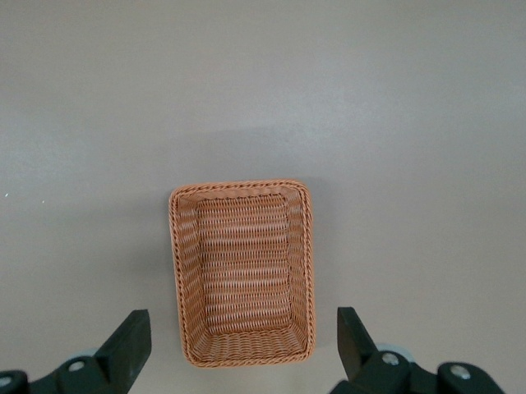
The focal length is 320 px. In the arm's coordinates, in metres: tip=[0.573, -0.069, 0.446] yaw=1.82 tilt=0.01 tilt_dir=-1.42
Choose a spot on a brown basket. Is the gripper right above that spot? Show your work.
Brown basket: pixel (242, 234)
Where the gripper would land: (259, 203)
Offset right in the image ≈ -0.035 m
Offset up in the image ≈ -0.060 m
Image right, in the arm's axes = (cos(yaw), sin(yaw)) = (cos(1.82), sin(1.82)) = (-0.247, 0.969)
Image up, in the arm's axes = (-sin(yaw), cos(yaw)) = (-0.969, -0.247)
Move = offset right × image right + offset up × image up = -0.035 × (-0.247, 0.969) + (-0.060) × (-0.969, -0.247) = (0.067, -0.019) m
Goal = tip + move = (0.573, -0.069) + (0.067, -0.019) = (0.640, -0.088) m
Distance to move = √(0.067² + (-0.019)²) = 0.070 m
Lined up (within 0.02 m)? 0.070 ≥ 0.02, so no
